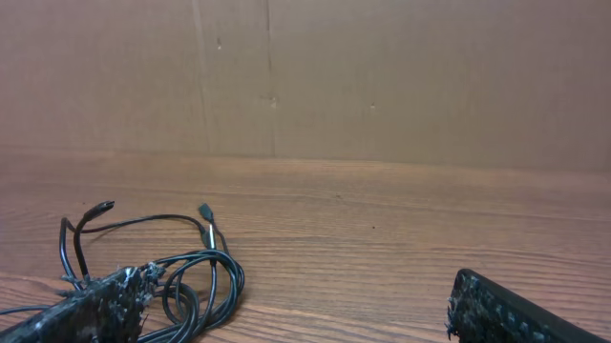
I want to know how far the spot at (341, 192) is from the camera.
Around 0.507 m

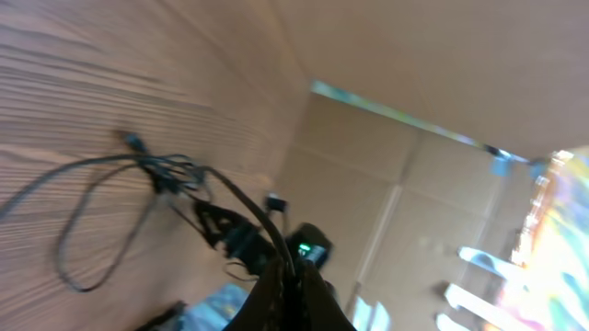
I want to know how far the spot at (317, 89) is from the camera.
Around 1.147 m

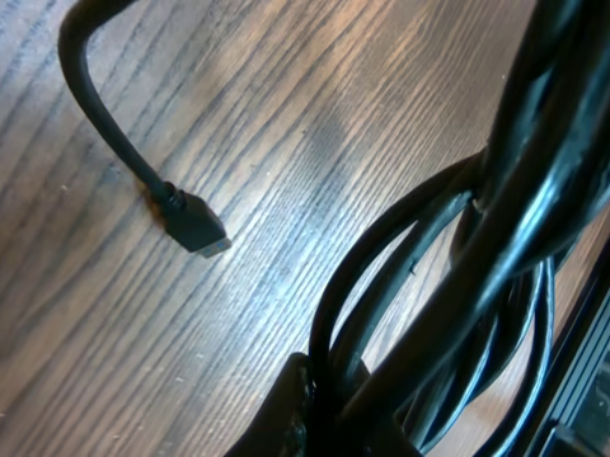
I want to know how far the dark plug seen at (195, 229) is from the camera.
Around 0.168 m

